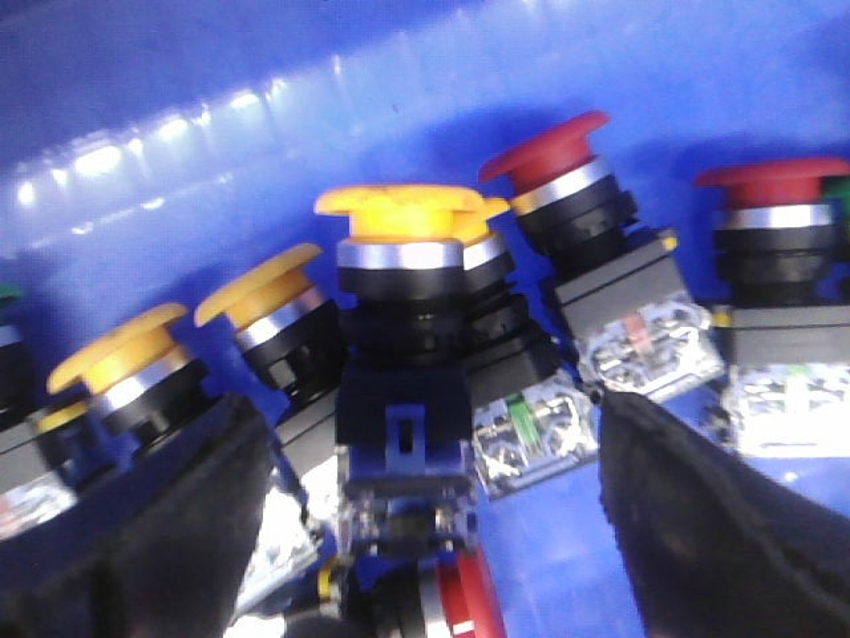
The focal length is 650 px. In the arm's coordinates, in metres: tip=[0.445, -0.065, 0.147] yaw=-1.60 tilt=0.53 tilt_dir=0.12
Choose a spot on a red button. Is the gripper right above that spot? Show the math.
Red button: pixel (553, 153)
Where the gripper would land: (426, 472)
Offset right in the picture ≈ 0.027 m
Offset up in the picture ≈ 0.072 m
Picture right, in the arm's axes = (cos(yaw), sin(yaw)) = (cos(-1.60), sin(-1.60)) = (-0.029, -1.000)
Picture up, in the arm's axes = (-sin(yaw), cos(yaw)) = (1.000, -0.029)
Move = offset right × picture right + offset up × picture up = 0.027 × (-0.029, -1.000) + 0.072 × (1.000, -0.029) = (0.071, -0.029) m
New position = tip + move = (0.445, -0.065) + (0.071, -0.029) = (0.516, -0.094) m
Length of the move = √(0.071² + (-0.029)²) = 0.077 m
Lined up (within 0.02 m)? 0.077 ≥ 0.02, so no
